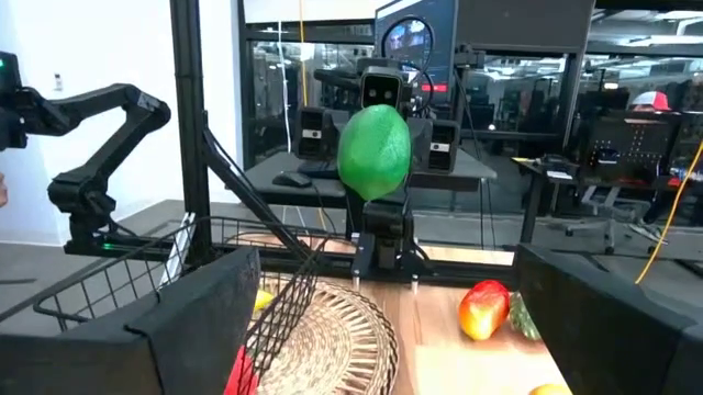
Prompt: Please tell me whether the lime or the red-yellow mango is farther from the camera.
Response: Out of the lime and the red-yellow mango, the one further from the camera is the red-yellow mango.

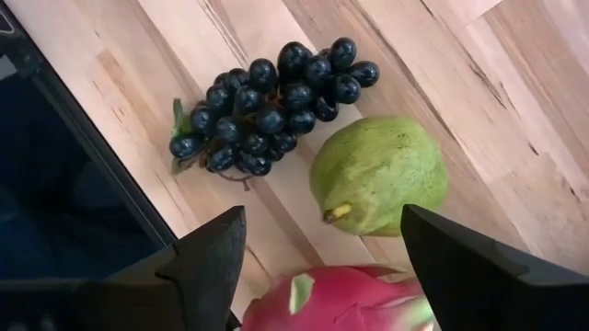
Prompt: Please tell me whether the pear or the pink dragon fruit is farther from the camera.
Response: Out of the pear and the pink dragon fruit, the one further from the camera is the pink dragon fruit.

